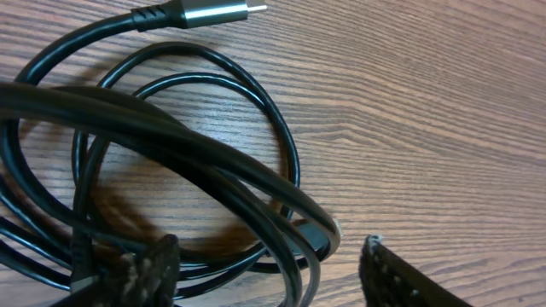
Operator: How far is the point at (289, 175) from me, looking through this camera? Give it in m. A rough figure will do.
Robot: approx. 0.16 meters
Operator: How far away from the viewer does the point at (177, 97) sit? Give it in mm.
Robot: approx. 145 millimeters
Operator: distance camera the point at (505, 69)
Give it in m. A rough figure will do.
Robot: approx. 0.23 meters
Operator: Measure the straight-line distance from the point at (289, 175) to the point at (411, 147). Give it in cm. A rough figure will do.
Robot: approx. 10 centimeters
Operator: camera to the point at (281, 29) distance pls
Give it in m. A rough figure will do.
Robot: approx. 0.16 meters
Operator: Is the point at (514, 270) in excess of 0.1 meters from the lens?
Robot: yep
